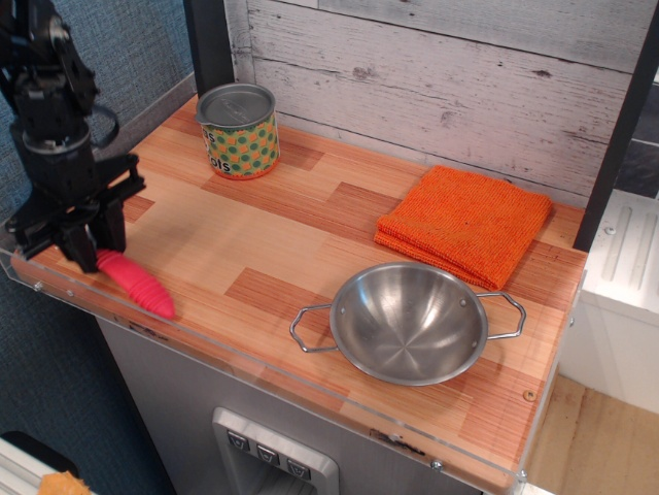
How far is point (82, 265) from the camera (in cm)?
44.7
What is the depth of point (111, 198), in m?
0.443
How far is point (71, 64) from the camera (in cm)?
36.3
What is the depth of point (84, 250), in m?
0.441
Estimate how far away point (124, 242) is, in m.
0.470
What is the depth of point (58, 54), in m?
0.349
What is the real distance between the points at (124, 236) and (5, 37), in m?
0.190
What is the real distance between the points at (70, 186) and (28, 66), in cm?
8.5
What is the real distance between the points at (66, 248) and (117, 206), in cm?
4.5
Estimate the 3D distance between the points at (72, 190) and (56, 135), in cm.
4.1
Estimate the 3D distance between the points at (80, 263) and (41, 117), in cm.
11.3
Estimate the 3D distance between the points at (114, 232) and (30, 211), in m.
0.062
